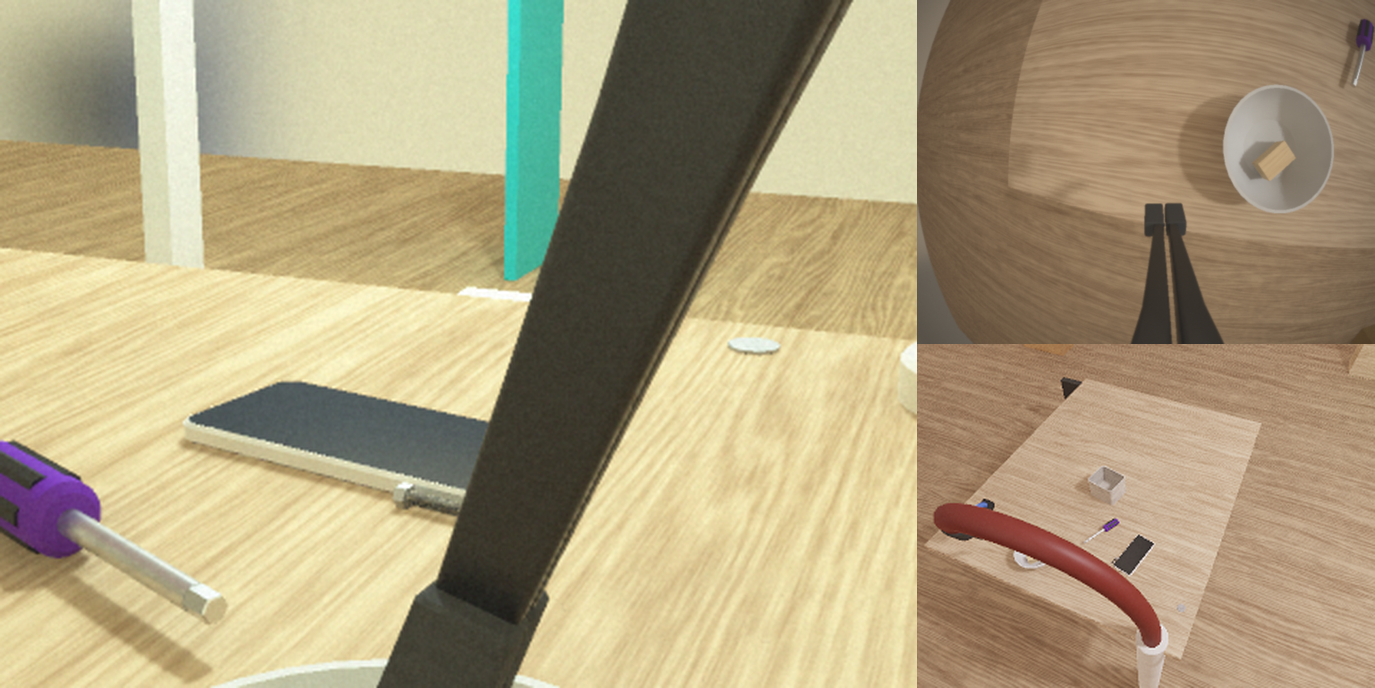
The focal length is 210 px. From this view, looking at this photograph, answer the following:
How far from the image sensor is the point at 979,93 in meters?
1.196

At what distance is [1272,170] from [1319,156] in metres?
0.060

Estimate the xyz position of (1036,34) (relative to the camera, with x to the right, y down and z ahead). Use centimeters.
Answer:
(-18.5, -23.2, 26.1)

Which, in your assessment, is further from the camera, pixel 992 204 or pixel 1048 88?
pixel 992 204

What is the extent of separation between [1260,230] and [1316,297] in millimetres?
1195

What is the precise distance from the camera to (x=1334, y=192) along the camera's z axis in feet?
0.590

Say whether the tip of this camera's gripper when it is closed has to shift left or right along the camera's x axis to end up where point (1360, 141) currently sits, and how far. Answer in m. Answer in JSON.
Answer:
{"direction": "right", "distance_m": 0.268}

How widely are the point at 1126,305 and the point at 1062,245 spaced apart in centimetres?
50.8

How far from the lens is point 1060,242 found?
3.561 ft

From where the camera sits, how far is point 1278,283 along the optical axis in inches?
31.64

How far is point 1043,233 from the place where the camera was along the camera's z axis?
1112 millimetres

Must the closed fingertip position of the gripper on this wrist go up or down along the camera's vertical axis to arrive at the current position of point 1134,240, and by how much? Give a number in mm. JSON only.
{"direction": "down", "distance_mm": 312}

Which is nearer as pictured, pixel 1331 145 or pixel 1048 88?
pixel 1331 145

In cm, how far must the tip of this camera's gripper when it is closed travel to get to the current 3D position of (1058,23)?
32.6

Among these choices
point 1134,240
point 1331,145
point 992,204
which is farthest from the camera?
point 992,204

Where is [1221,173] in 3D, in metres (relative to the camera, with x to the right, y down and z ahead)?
(0.082, 0.002, 0.216)

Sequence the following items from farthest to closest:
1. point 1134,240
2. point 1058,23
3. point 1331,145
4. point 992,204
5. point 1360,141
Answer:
point 992,204, point 1134,240, point 1058,23, point 1360,141, point 1331,145

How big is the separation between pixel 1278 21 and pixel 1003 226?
1.700 metres

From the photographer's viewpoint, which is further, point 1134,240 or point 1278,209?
point 1134,240

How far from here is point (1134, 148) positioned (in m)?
0.237

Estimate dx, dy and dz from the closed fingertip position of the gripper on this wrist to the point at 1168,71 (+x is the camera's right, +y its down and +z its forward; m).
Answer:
(0.016, -0.136, 0.110)

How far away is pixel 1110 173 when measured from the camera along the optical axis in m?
0.247

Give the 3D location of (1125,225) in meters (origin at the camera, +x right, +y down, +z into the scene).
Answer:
(-0.101, 0.256, 0.970)

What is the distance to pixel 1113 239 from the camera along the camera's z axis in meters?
0.994

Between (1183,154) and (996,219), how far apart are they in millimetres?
1572

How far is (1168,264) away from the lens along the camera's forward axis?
936mm

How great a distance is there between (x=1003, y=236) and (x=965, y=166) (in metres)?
0.728
